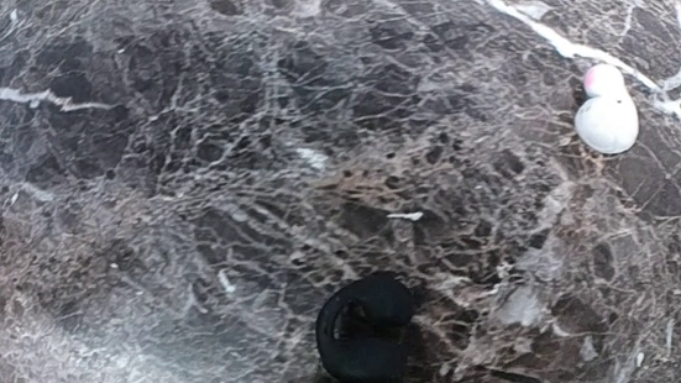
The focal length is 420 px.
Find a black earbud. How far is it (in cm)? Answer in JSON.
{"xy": [356, 358], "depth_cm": 9.5}
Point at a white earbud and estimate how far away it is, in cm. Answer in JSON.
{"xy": [607, 120], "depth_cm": 9.7}
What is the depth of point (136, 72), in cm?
12.8
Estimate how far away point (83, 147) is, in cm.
12.2
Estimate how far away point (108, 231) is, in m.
0.11
